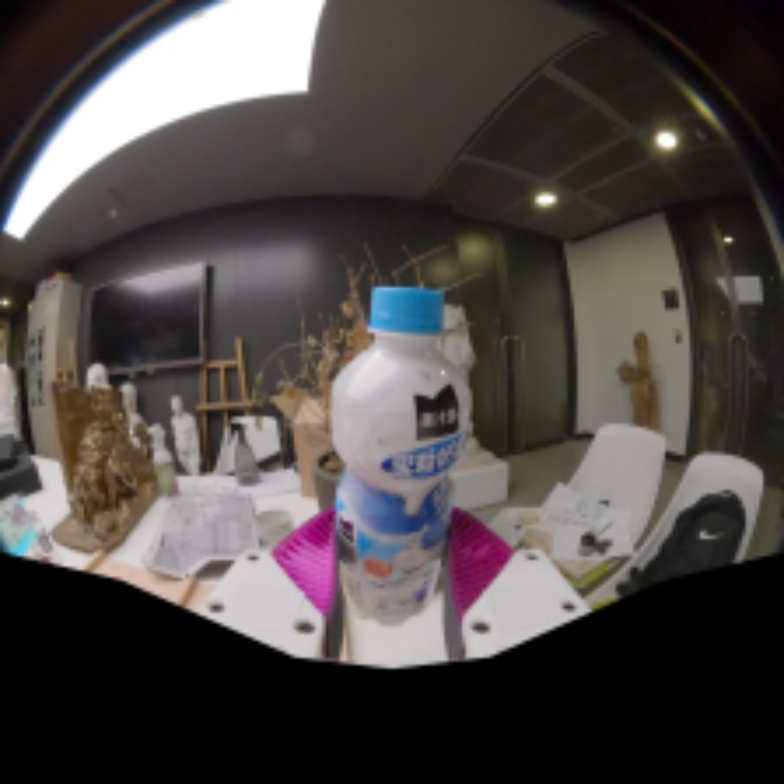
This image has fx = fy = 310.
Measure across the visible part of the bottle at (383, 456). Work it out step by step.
True size ≈ 3.9 cm
Opposite edges: (341, 456), (456, 456)
Apparent size = 456 - 341 = 115 px
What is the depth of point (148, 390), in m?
2.090
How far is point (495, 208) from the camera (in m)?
2.697
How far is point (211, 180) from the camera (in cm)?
169.2
